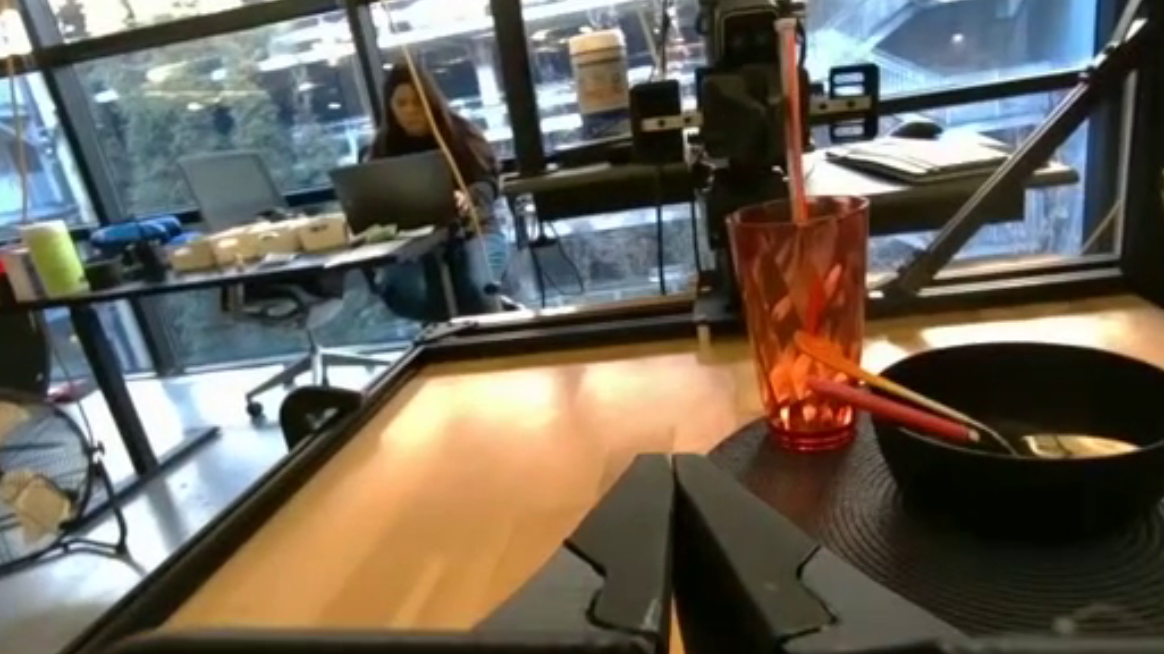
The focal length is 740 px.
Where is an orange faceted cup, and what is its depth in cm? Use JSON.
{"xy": [802, 262], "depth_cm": 46.0}
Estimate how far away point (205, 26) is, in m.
3.118
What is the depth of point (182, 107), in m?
3.239
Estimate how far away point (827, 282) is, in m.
0.464
